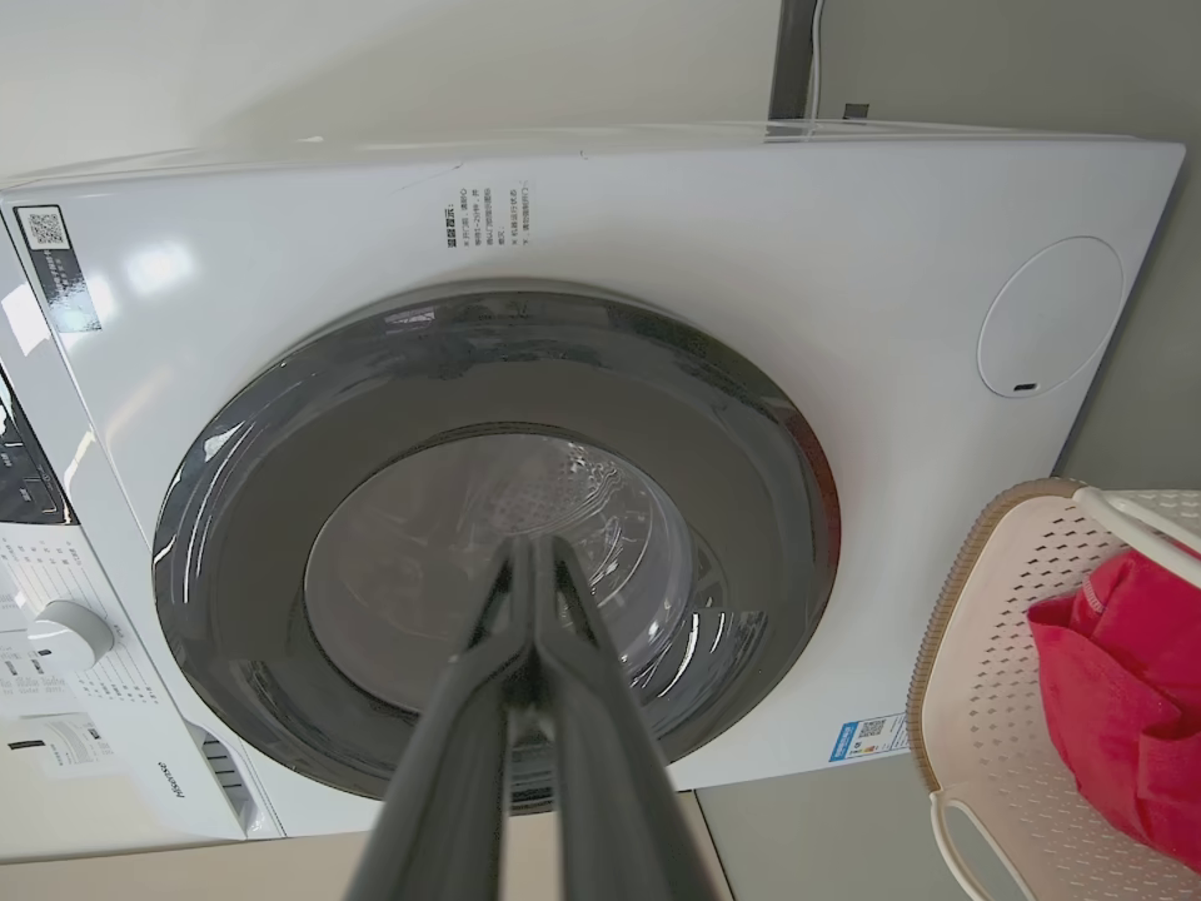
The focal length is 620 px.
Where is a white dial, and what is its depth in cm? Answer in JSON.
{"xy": [69, 636], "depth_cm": 47.6}
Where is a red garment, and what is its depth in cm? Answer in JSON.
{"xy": [1186, 708], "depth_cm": 35.6}
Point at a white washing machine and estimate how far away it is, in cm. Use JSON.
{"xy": [713, 346], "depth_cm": 36.3}
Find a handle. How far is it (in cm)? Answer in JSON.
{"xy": [1136, 517], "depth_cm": 32.0}
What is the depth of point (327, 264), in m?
0.36
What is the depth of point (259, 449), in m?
0.36
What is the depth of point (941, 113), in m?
0.60
